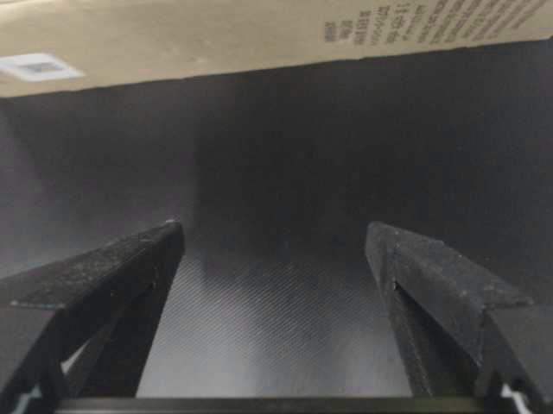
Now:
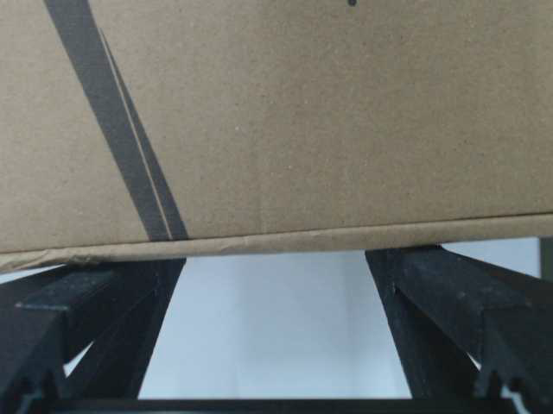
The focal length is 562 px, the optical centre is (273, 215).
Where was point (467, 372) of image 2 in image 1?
on the gripper
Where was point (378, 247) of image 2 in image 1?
moved
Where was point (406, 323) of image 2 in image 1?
on the gripper
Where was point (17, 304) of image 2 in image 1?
on the gripper
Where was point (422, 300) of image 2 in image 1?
on the gripper
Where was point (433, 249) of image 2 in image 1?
on the gripper
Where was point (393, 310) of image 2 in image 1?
on the gripper
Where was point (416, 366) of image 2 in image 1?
on the gripper
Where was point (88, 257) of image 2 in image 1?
moved
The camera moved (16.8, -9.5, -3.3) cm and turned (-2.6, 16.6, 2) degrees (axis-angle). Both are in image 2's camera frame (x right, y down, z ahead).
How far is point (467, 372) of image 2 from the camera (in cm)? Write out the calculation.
Match in image 1: it moves with the camera, so can't triangulate
Depth ≈ 11.7 cm
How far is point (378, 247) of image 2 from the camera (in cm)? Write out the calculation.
Match in image 1: it moved, so can't triangulate
Depth ≈ 11.4 cm
